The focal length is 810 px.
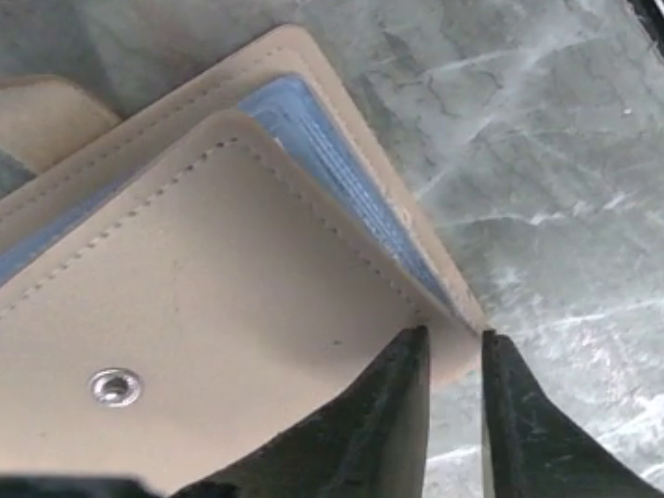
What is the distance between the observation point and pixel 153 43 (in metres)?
0.167

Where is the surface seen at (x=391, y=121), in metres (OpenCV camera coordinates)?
(0.013, -0.026, 0.165)

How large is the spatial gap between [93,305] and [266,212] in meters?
0.033

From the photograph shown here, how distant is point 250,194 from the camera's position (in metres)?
0.136

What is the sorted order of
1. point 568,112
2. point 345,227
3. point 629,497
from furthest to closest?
point 568,112
point 345,227
point 629,497

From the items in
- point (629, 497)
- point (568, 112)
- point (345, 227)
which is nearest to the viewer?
point (629, 497)

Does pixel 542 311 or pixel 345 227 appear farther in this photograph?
pixel 542 311

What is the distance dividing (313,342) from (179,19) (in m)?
0.069

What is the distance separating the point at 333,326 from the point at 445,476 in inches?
2.42

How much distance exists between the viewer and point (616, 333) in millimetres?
170

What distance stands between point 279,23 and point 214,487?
0.348ft

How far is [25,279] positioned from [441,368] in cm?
7.4

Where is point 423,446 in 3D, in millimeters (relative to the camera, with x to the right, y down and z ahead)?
(17, 36, 146)

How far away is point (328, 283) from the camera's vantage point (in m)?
0.143

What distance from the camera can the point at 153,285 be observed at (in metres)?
0.141

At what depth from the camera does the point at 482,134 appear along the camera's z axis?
162 mm

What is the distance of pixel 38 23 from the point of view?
0.169 metres

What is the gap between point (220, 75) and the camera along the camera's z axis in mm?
165

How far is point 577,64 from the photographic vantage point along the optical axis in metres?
0.155

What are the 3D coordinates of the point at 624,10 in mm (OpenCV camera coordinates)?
(57, -47, 151)

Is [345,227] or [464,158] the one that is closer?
[345,227]

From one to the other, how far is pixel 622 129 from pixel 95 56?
0.348 ft

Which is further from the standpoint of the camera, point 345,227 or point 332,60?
point 332,60
